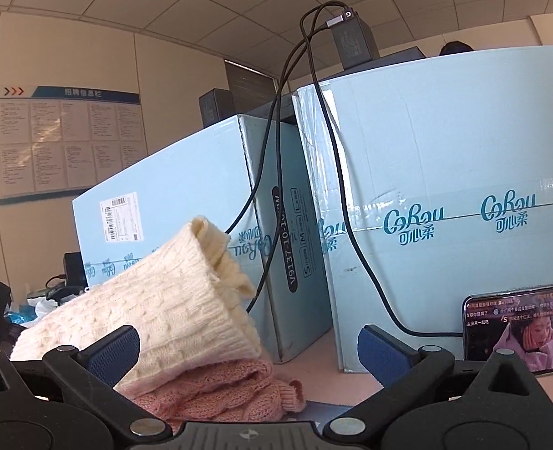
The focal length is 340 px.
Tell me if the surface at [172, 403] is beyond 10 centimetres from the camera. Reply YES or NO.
YES
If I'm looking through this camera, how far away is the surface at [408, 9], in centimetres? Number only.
273.9
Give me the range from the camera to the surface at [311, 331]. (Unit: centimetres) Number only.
40.6
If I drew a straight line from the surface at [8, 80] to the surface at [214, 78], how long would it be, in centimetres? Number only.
208.4
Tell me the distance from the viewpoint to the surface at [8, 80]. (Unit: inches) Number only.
59.8
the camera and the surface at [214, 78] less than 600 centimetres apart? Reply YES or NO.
YES
